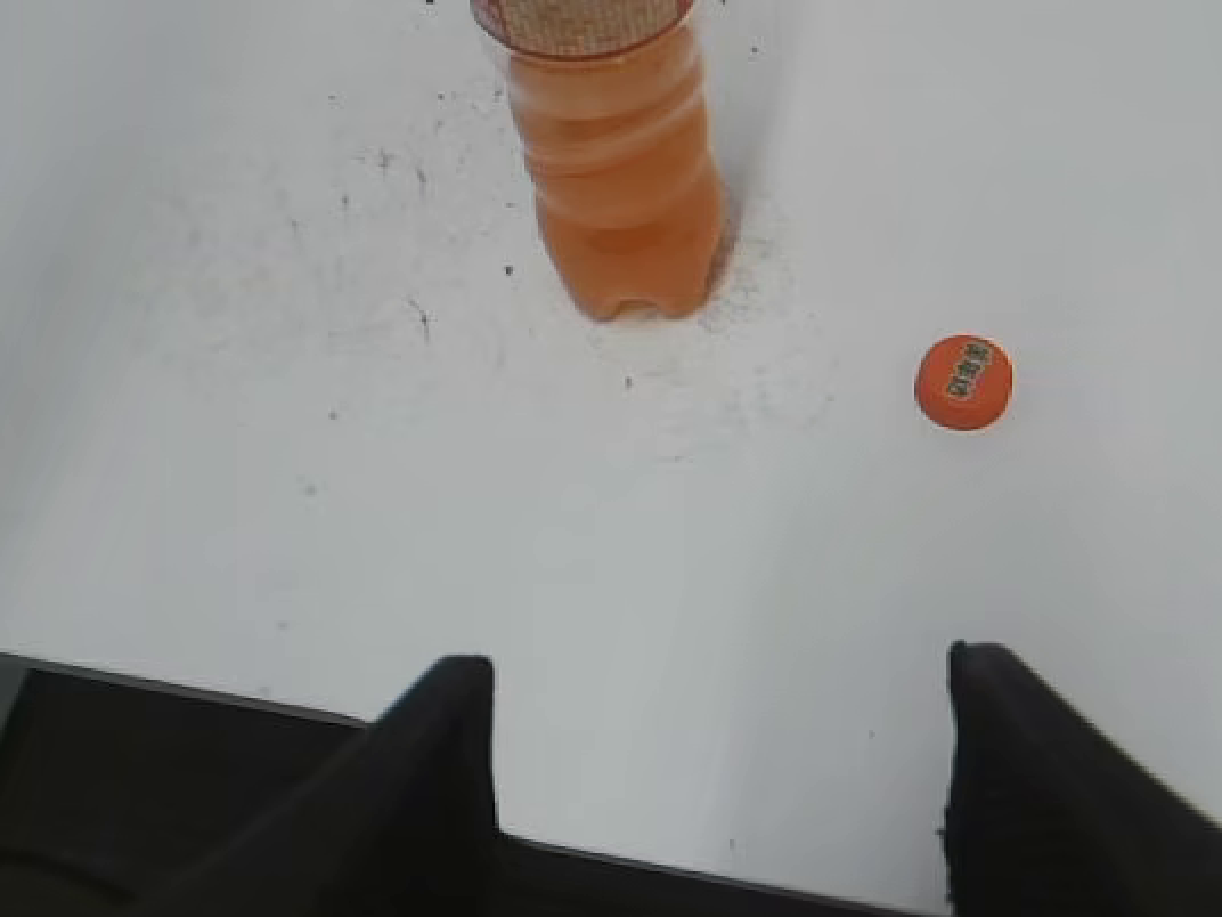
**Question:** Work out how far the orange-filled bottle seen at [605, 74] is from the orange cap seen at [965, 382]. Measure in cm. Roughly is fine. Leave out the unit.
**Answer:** 14

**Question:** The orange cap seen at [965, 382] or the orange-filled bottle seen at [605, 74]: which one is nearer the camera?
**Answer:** orange-filled bottle

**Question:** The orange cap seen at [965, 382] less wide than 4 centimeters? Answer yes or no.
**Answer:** Yes.

